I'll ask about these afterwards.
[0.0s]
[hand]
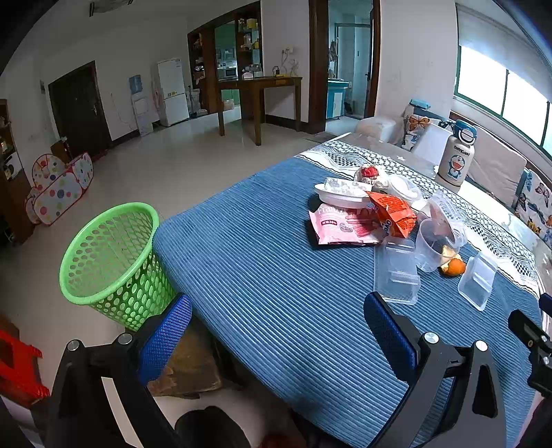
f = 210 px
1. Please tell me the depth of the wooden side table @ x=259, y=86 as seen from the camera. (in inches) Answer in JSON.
{"estimate_in": 71.4}
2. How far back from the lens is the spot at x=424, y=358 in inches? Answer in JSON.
{"estimate_in": 2.1}
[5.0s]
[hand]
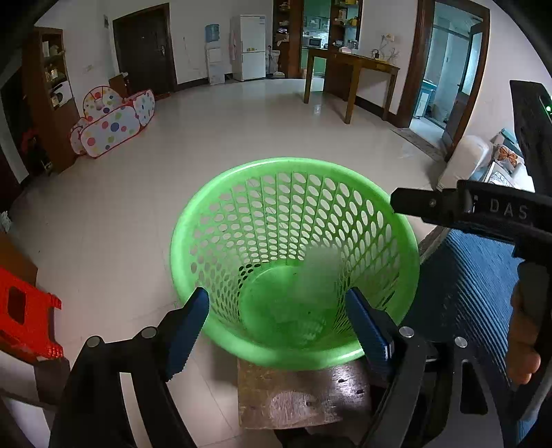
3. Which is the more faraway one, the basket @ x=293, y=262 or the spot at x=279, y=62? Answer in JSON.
{"estimate": "spot at x=279, y=62"}
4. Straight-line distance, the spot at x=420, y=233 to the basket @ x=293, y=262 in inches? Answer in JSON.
{"estimate_in": 39.6}
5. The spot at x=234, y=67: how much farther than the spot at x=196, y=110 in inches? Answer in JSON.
{"estimate_in": 38.0}
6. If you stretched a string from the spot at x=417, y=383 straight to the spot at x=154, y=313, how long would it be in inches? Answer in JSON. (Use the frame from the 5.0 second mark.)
{"estimate_in": 37.1}
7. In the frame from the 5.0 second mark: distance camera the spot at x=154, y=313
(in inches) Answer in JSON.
{"estimate_in": 29.5}
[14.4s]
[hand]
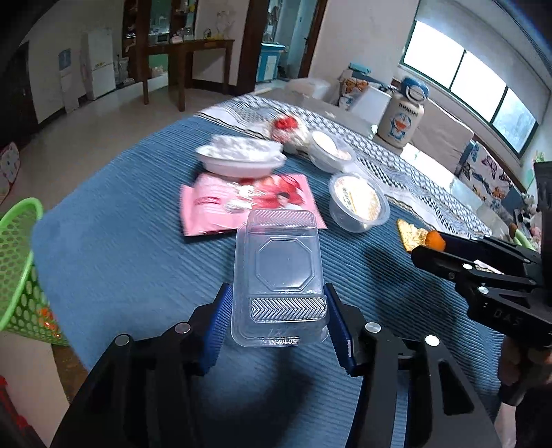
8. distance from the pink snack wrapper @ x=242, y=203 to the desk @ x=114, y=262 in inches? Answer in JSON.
{"estimate_in": 5.1}
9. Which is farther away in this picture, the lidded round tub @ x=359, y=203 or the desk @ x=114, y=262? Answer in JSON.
{"estimate": "lidded round tub"}
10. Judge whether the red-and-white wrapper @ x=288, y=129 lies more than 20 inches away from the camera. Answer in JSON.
{"estimate": false}
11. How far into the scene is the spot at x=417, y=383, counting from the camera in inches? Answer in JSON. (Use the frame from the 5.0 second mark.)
{"estimate_in": 1.6}
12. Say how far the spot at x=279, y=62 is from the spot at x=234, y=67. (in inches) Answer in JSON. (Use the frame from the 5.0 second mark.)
{"estimate_in": 36.9}
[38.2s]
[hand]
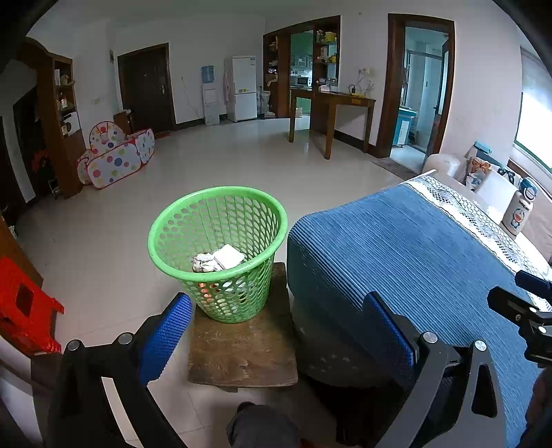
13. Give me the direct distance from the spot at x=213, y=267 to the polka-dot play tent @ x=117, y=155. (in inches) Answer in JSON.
{"estimate_in": 95.1}
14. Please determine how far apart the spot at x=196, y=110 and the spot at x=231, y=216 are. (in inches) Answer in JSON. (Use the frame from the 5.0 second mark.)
{"estimate_in": 100.4}
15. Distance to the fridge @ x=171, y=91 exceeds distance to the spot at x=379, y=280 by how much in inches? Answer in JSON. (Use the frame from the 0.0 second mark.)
{"estimate_in": 109.9}
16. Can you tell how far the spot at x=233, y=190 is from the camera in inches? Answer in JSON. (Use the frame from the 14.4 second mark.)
{"estimate_in": 7.6}
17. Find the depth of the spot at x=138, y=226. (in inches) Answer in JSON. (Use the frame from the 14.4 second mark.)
{"estimate_in": 6.6}
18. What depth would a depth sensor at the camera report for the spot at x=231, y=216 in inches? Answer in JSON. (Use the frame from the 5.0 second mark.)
{"estimate_in": 11.7}
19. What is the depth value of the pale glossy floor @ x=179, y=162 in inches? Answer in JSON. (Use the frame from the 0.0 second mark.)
{"estimate_in": 81.7}
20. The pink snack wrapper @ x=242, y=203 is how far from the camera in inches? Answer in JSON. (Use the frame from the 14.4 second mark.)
{"estimate_in": 7.5}
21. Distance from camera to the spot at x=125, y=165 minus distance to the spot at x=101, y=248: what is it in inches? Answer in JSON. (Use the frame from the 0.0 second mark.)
{"estimate_in": 71.7}
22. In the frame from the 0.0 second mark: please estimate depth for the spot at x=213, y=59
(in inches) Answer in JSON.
{"estimate_in": 121.5}
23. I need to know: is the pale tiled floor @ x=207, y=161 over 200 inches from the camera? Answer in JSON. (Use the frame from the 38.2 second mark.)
{"estimate": false}
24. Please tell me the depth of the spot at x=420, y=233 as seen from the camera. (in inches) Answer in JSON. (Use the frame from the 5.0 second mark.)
{"estimate_in": 40.7}
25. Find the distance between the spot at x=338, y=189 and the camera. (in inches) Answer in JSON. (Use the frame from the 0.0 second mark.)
{"estimate_in": 11.4}
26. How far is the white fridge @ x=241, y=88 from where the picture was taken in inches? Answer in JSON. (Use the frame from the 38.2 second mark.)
{"estimate_in": 134.0}
